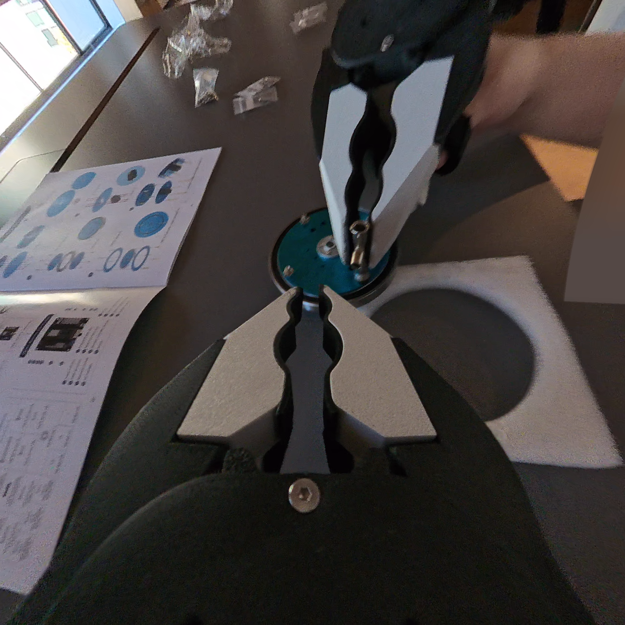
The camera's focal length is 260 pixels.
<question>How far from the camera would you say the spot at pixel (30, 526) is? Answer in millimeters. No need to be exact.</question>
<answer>Looks like 162 millimetres.</answer>
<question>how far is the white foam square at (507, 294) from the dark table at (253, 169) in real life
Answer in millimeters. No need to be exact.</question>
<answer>About 279 millimetres, straight-line.</answer>
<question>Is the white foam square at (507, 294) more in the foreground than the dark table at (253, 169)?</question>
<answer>yes</answer>
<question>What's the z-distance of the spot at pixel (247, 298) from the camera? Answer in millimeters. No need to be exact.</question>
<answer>Its depth is about 215 millimetres.</answer>
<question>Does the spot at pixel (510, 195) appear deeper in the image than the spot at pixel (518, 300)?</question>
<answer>yes</answer>
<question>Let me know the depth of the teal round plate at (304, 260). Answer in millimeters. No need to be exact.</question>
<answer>188 millimetres or so.</answer>
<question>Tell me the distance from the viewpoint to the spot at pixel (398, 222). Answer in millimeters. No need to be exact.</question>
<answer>About 138 millimetres.</answer>
